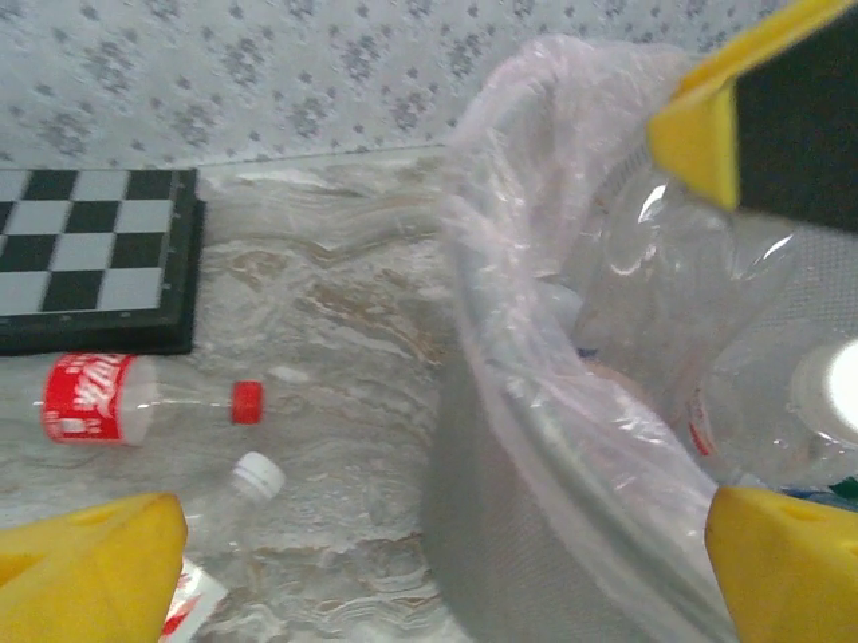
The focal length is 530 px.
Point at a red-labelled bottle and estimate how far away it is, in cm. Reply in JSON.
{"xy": [94, 401], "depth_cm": 32.9}
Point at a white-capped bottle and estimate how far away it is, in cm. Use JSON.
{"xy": [258, 473], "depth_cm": 32.8}
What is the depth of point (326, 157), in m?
0.608
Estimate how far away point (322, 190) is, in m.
0.556
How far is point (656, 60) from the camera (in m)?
0.212
